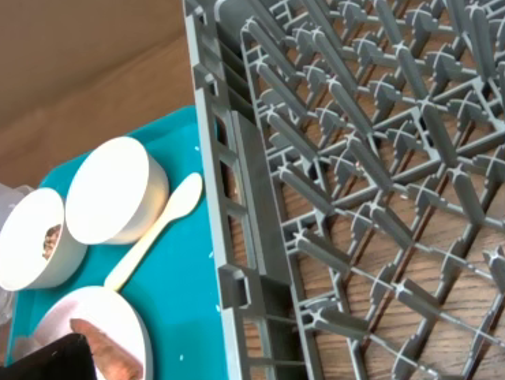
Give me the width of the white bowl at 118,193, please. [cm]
12 centimetres

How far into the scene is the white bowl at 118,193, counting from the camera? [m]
0.46 metres

